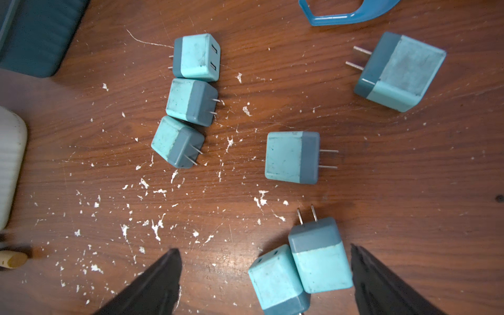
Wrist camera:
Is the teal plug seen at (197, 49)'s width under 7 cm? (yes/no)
Yes

